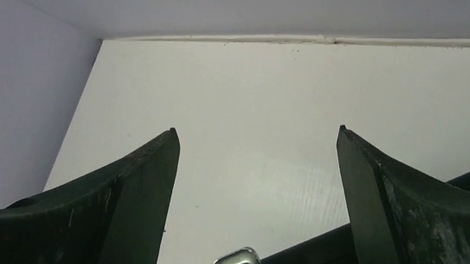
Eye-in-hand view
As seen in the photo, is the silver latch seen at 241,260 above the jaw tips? no
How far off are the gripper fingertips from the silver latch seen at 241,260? around 5.8 centimeters
